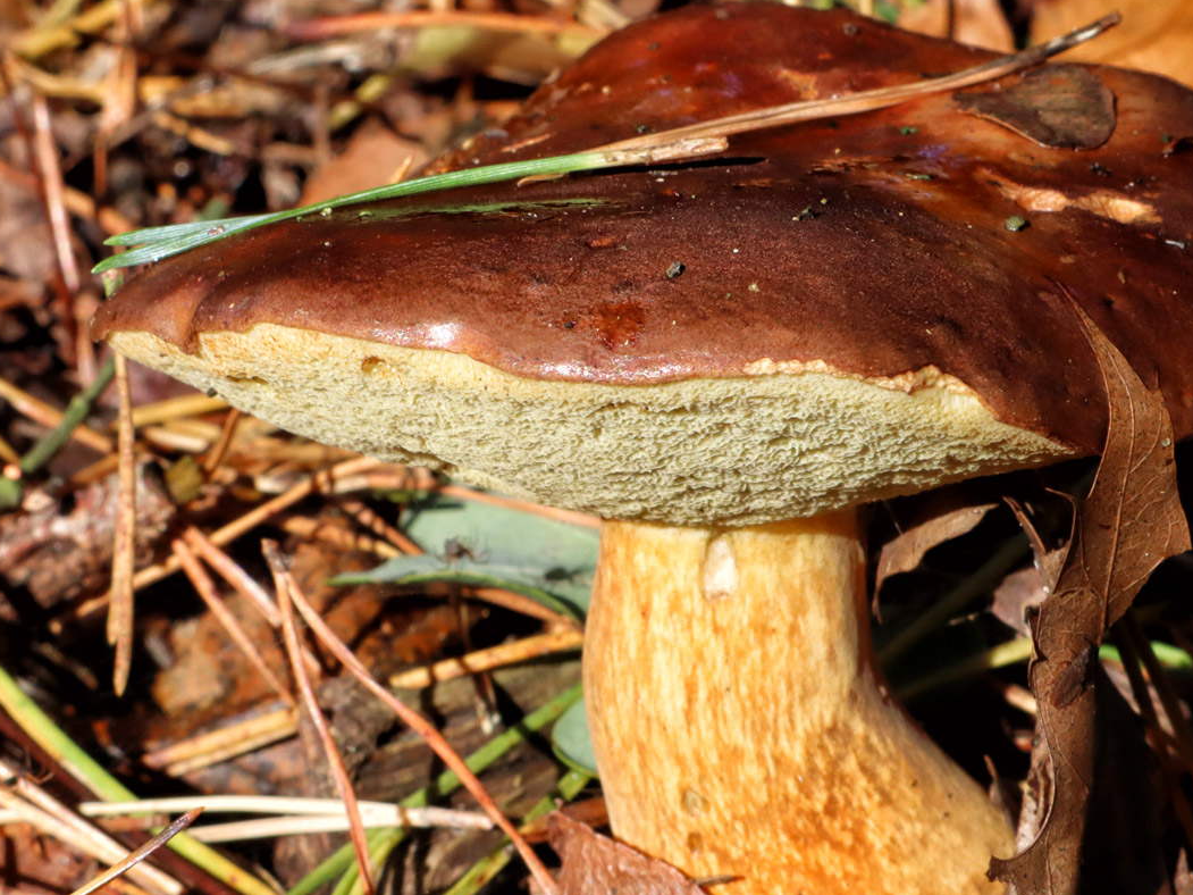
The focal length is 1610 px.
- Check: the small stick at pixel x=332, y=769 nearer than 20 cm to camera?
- Yep.
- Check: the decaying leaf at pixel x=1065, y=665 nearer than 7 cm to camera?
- Nope.
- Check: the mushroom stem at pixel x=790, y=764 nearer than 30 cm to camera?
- Yep.
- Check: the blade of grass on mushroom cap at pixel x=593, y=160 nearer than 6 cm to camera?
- Nope.
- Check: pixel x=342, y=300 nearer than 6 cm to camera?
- Nope.
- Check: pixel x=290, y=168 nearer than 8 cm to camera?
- Nope.
